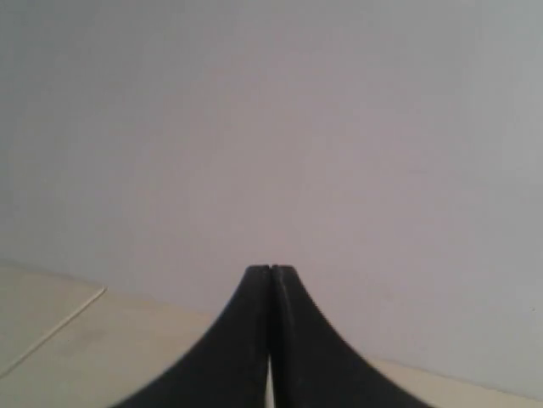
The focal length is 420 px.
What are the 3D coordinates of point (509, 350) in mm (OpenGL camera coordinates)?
(405, -279, -714)

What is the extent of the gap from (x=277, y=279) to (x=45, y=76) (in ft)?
2.475

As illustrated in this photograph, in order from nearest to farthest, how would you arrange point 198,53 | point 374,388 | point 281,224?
point 374,388, point 198,53, point 281,224

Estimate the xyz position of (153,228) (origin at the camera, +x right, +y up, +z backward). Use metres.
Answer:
(-0.212, -0.078, -0.765)

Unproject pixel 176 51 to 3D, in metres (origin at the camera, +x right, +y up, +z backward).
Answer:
(-0.151, 0.215, -0.674)

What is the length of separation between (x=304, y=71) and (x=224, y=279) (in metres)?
0.393

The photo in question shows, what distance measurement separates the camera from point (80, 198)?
0.772 metres

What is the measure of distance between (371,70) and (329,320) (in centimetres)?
43.6

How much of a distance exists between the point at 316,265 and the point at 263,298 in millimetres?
653

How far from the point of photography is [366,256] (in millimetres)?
713

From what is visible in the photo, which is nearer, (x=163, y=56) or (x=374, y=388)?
(x=374, y=388)

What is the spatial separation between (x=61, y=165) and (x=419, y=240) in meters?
0.639

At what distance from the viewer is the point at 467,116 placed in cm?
63.2

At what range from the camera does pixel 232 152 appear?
704 millimetres

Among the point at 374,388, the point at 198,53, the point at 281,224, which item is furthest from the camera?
the point at 281,224

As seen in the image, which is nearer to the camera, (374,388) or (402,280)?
(374,388)

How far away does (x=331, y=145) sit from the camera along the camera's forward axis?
675mm

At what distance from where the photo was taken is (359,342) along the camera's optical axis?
0.756 m

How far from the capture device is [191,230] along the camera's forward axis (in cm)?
75.4

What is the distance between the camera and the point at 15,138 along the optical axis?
0.759 m

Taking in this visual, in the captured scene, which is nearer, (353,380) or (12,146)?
(353,380)

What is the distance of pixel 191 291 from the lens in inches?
30.96

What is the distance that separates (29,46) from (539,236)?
88.4cm
